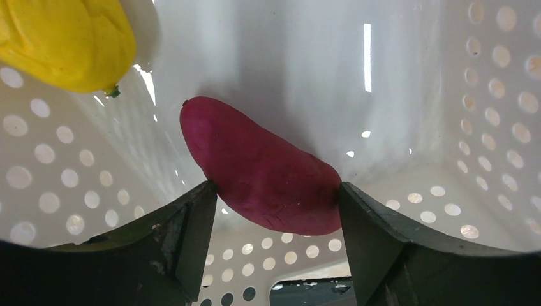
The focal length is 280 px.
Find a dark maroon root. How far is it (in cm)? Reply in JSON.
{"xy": [268, 172], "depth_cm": 12.9}
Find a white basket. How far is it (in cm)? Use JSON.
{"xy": [446, 127], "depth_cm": 16.7}
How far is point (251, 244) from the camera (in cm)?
19.3
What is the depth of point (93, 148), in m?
0.144
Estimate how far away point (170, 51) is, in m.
0.134
